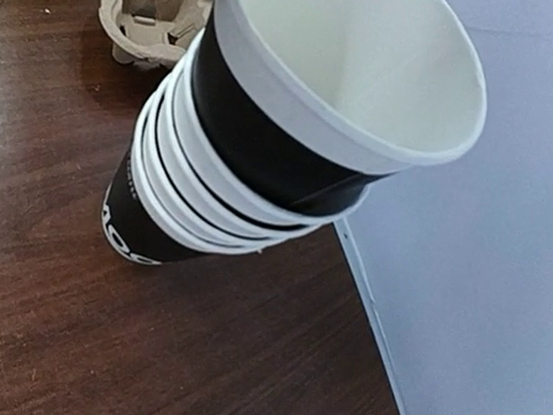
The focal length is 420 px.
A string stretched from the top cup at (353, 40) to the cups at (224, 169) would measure seven centimetres.
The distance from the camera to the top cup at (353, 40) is fifteen centimetres.
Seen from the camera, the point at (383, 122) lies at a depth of fourteen centimetres.
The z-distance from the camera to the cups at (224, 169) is twelve centimetres.
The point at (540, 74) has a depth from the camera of twenty-seven centimetres.
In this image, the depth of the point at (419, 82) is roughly thirteen centimetres.
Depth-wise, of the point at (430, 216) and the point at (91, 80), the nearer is the point at (91, 80).
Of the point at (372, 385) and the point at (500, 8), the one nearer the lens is the point at (500, 8).
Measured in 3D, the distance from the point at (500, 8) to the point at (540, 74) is six centimetres.
